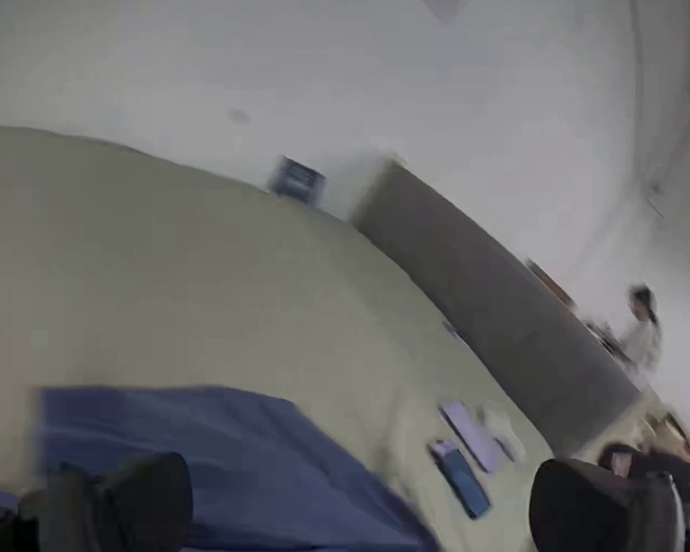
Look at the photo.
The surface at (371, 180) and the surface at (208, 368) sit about 109.5 centimeters from each other.
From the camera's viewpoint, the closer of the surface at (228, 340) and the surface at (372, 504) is the surface at (372, 504).
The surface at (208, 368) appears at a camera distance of 34.4 centimeters.
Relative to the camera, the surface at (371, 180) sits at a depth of 127.4 centimeters.
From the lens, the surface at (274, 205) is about 93.9 centimeters away.
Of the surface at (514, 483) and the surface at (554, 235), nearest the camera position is the surface at (514, 483).
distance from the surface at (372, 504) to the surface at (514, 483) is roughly 38.7 centimeters
